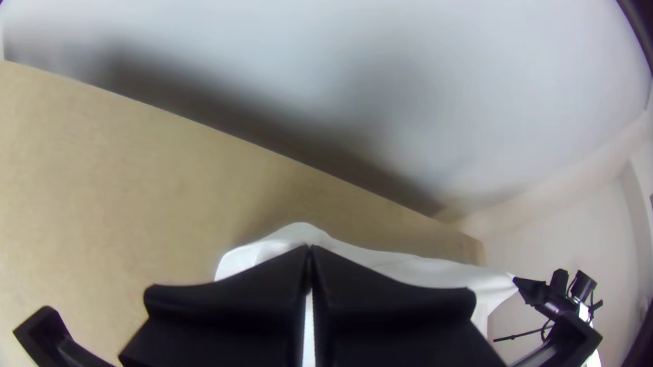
1. the depth at pixel x=173, y=202? I need it in inches. No need to be exact. Tell me briefly.
The image puts pixel x=173, y=202 at a depth of 6 inches.
2. Please report the distance between the lens and pixel x=386, y=154. I need it in inches. No need to be exact. Tell me briefly.
The range from the camera to pixel x=386, y=154 is 23 inches.
3. what is distance of pixel x=377, y=98 to the camera
I need it in inches. No need to be exact. Tell me briefly.
Looking through the camera, pixel x=377, y=98 is about 17 inches away.
4. camera to pixel x=456, y=211 distance pls
I need it in inches. No need to be exact. Tell me briefly.
Pixel x=456, y=211 is at a depth of 38 inches.
5. So is pixel x=396, y=121 further from the camera than 10 inches, would you say? Answer yes or no.
yes
6. Estimate the distance that separates pixel x=377, y=98 and pixel x=173, y=202. I need it in inches. No need to be exact. Answer in a sentence.
In the real scene, pixel x=377, y=98 and pixel x=173, y=202 are separated by 15 inches, point to point.
